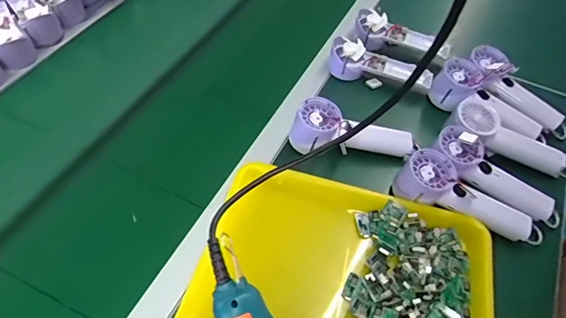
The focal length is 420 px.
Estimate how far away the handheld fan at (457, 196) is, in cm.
57.2
